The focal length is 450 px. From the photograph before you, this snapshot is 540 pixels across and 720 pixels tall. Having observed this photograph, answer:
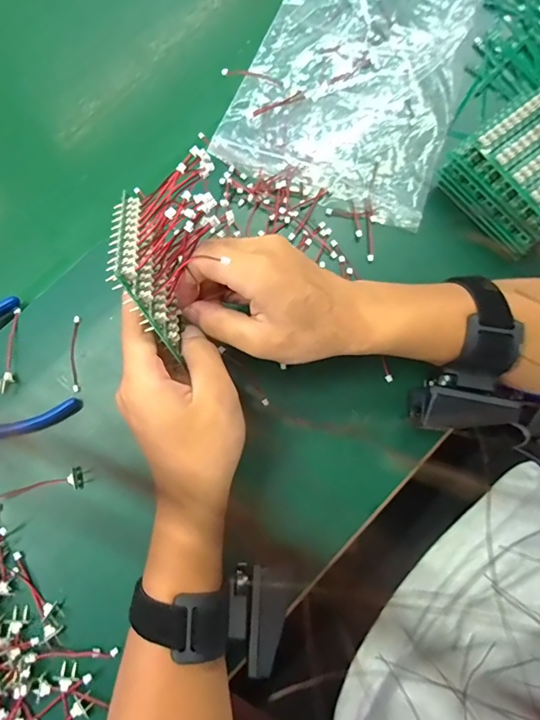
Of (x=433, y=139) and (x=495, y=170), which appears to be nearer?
(x=495, y=170)

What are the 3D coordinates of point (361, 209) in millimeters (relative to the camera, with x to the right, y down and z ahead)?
(73, -121, 368)

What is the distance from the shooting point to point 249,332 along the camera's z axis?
10.78 inches

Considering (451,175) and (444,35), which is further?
(444,35)

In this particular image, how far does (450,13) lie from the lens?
0.41m

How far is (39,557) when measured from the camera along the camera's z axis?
309 mm

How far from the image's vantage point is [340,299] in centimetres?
27.9

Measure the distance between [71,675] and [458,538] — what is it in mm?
366

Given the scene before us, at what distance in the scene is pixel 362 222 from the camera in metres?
0.37

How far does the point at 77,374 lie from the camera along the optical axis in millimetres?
331

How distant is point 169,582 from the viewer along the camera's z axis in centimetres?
25.0

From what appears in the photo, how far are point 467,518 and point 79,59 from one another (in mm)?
708

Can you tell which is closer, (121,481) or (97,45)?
(121,481)

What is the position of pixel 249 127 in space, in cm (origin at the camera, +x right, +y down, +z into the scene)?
(-1.7, -19.0, 37.1)

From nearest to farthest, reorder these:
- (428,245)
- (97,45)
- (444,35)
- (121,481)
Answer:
(121,481), (428,245), (444,35), (97,45)

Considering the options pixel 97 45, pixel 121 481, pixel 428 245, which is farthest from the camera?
pixel 97 45

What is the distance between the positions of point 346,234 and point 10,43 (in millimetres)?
489

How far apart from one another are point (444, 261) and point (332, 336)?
0.15 m

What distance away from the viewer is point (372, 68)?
0.39 m

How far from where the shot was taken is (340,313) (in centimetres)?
27.8

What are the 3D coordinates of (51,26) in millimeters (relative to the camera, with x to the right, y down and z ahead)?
(-264, -404, 538)

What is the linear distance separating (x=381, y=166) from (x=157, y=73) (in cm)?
20.9

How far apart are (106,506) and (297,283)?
8.27 inches
